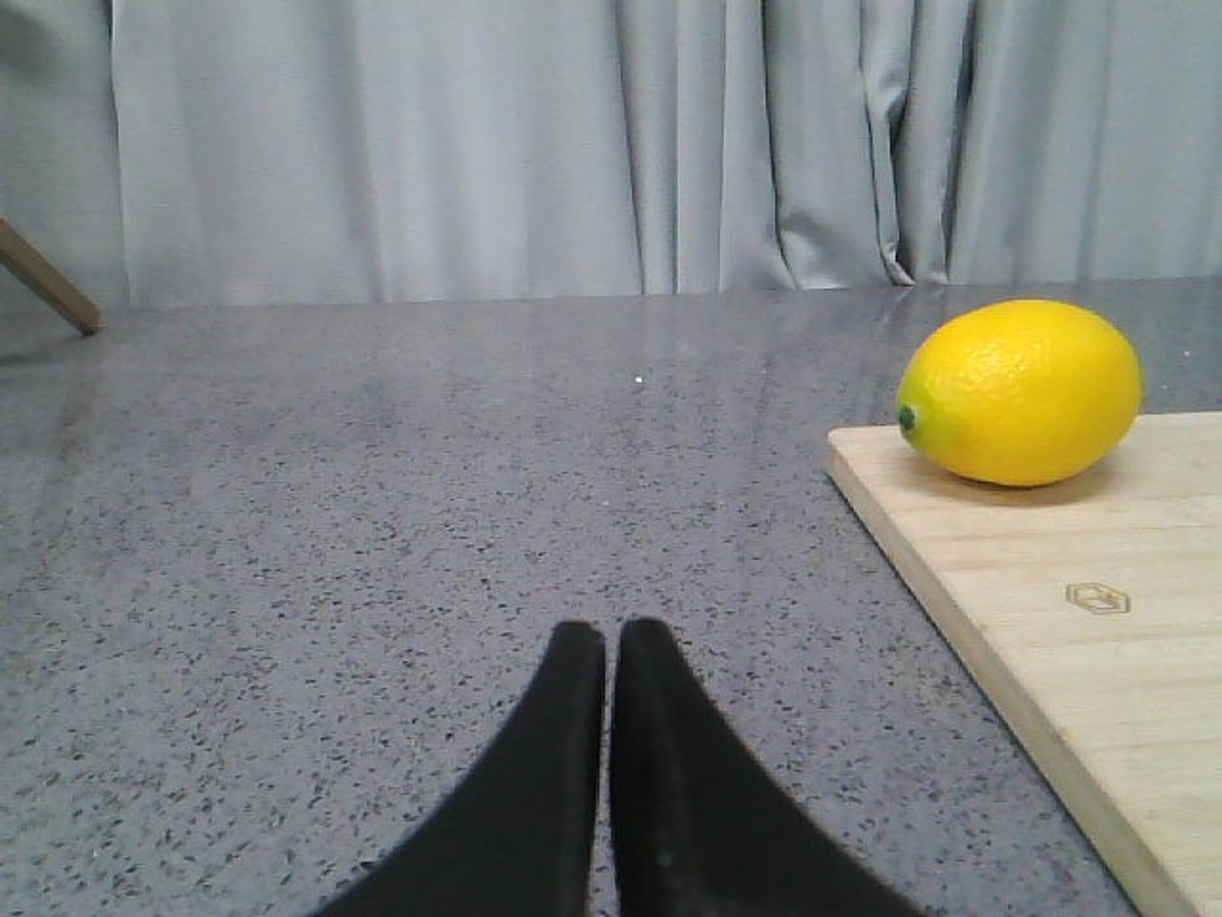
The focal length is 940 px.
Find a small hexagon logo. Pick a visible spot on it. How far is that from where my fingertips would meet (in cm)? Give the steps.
Where the fingertips would meet: pixel (608, 687), depth ≈ 11.6 cm
Small hexagon logo: pixel (1098, 598), depth ≈ 27.2 cm
Forward = object depth − fingertip depth = 27.2 − 11.6 = 15.6 cm
Right of the fingertips ≈ 14.0 cm
Down from the fingertips ≈ 1.8 cm
Distance = √(forward² + right² + down²) = √(15.6² + 14.0² + 1.8²) = 21.0 cm
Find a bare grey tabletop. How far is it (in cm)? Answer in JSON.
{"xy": [382, 497], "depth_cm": 38.8}
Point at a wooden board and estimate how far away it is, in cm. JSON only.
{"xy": [1043, 574], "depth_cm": 28.5}
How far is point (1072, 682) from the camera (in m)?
0.24
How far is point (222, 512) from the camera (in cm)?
37.7
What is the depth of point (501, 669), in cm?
27.5
